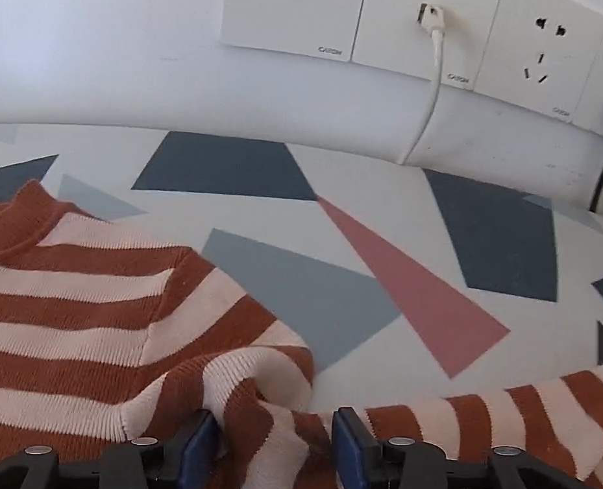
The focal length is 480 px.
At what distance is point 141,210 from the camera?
0.256m

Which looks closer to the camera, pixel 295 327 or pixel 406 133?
pixel 295 327

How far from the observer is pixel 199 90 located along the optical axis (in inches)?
12.64

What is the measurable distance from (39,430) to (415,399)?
5.80 inches

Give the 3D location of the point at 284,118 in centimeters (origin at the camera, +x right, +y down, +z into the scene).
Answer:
(-1.1, -8.9, 33.4)

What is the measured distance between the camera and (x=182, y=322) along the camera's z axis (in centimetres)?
19.2

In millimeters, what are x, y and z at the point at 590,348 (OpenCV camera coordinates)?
(161, 52, 231)

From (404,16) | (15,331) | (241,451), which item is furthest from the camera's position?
(404,16)

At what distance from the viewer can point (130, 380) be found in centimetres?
16.8

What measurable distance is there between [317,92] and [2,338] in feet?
0.807

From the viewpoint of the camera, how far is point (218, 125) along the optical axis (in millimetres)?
337

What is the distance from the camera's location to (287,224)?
0.266 metres

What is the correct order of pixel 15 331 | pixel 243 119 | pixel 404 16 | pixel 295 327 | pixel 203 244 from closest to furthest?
pixel 15 331, pixel 295 327, pixel 203 244, pixel 404 16, pixel 243 119

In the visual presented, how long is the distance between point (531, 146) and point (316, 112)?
16.5 centimetres

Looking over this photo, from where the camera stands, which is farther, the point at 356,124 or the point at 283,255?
the point at 356,124

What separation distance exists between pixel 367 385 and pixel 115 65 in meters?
0.267

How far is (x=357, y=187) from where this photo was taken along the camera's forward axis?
1.008ft

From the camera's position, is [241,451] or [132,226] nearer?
[241,451]

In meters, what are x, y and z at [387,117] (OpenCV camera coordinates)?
(0.061, -0.090, 0.331)

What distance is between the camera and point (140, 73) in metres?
0.312

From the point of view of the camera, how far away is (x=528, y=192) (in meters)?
0.361

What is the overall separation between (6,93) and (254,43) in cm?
19.5

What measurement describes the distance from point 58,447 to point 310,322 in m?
0.119
